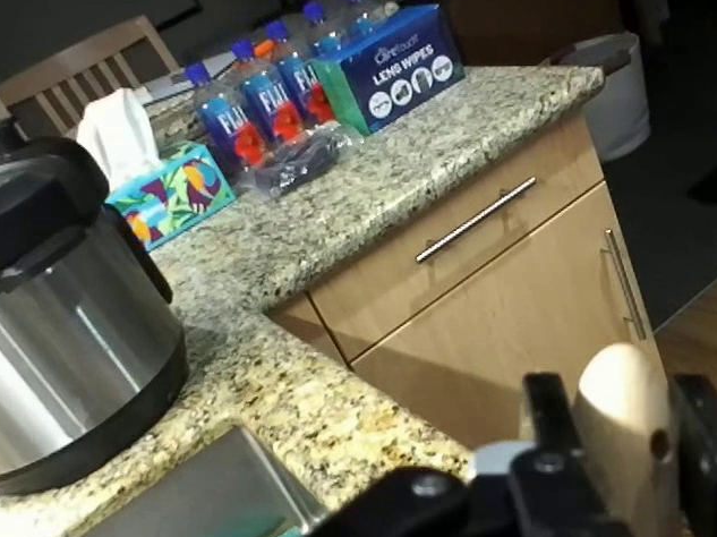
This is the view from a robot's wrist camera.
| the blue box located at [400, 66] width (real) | 4.7 inches |
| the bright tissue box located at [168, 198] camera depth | 45.8 inches |
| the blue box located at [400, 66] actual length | 8.0 inches |
